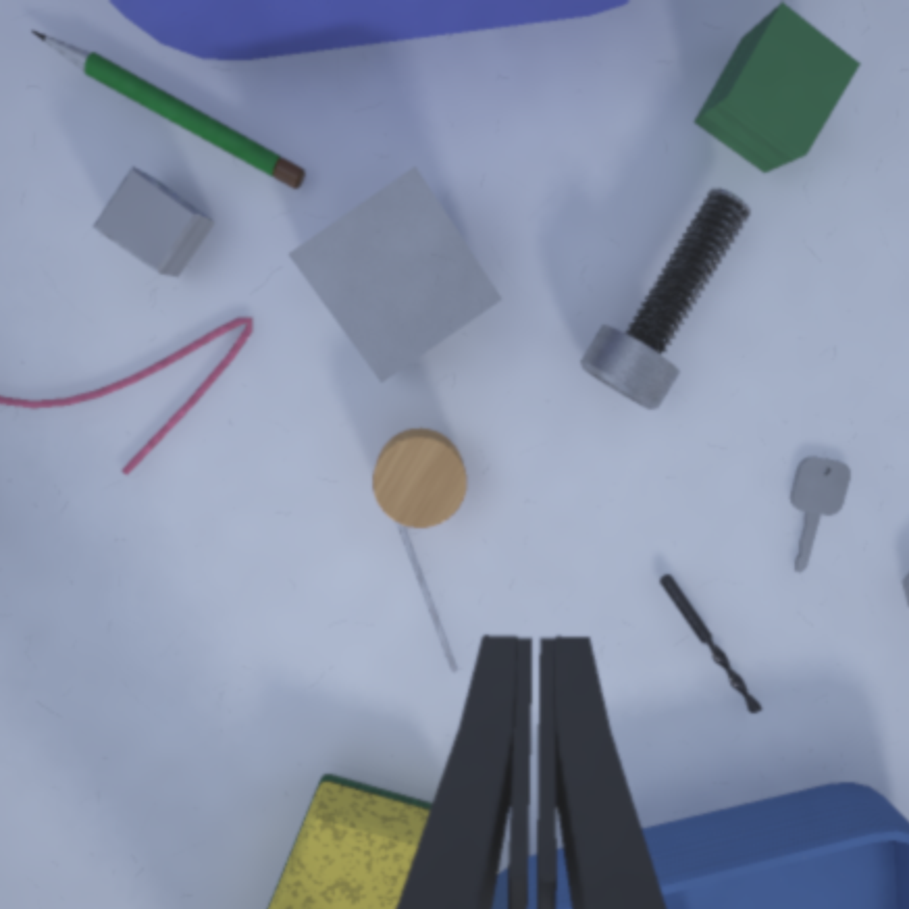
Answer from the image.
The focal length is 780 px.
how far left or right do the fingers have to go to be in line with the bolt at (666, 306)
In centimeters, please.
Measured sideways from the fingers, the position of the bolt at (666, 306) is 5.0 cm right.

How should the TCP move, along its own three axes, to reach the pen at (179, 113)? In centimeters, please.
Getting the fingertips onto the pen at (179, 113) requires moving 13.4 cm left, 6.9 cm up and 22.1 cm forward.

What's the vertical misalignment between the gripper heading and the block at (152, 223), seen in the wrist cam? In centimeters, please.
The up/down move of the end effector in its own frame that lines it up with the block at (152, 223) is 3.5 cm up.

